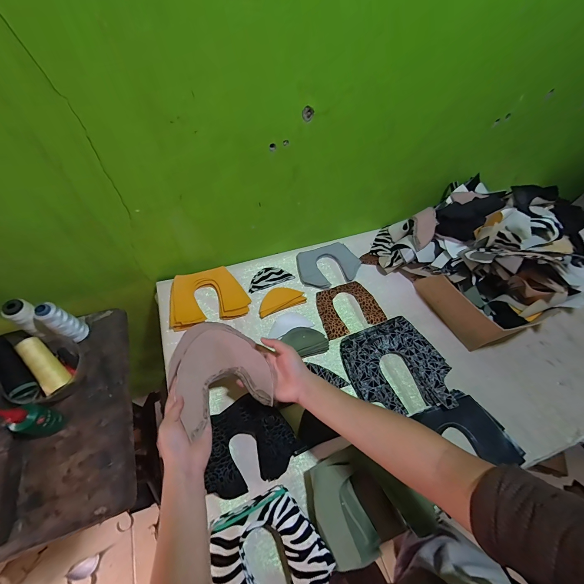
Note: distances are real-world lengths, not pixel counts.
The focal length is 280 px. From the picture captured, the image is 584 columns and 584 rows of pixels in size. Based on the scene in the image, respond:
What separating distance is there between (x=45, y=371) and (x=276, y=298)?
1.463 ft

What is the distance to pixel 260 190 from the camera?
0.556 meters

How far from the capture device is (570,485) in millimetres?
1049

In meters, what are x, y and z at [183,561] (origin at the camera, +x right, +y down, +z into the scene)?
(-0.117, 0.288, 0.299)

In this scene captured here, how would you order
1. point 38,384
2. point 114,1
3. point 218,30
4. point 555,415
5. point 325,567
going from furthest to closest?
point 555,415 > point 38,384 > point 325,567 > point 218,30 > point 114,1

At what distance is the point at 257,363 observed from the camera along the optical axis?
0.489m

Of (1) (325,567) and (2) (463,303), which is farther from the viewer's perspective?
(2) (463,303)

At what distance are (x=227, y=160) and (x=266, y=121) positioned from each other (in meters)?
0.092

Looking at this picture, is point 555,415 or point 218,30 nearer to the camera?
point 218,30

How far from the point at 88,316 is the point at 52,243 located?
0.586 feet

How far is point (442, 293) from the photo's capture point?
0.603 m

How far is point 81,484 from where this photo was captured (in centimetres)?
46.1

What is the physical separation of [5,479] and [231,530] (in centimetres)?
37.8

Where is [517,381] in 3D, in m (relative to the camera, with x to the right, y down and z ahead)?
(0.467, 0.186, 0.578)

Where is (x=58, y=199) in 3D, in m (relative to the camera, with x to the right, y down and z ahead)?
(-0.372, -0.148, 0.444)

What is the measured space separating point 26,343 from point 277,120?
0.586 m

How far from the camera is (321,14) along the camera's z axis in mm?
366

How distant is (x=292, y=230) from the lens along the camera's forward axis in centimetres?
72.2

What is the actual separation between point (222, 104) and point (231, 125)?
0.033 metres

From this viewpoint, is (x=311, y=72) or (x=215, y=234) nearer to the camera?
(x=311, y=72)

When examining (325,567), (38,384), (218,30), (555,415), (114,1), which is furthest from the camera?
(555,415)

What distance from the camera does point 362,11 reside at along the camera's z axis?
380 mm

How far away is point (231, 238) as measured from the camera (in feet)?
2.061
